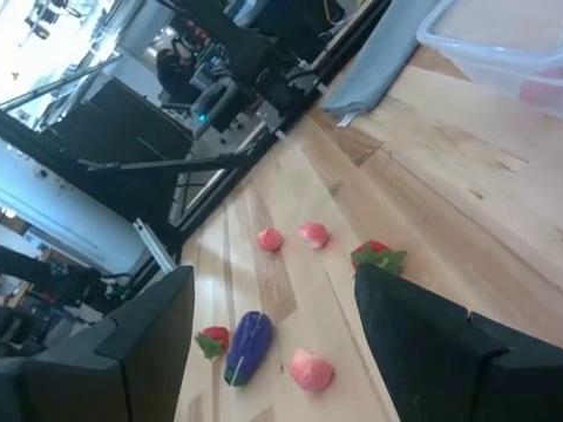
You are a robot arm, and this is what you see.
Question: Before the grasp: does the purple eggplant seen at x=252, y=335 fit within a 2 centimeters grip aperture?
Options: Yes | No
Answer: No

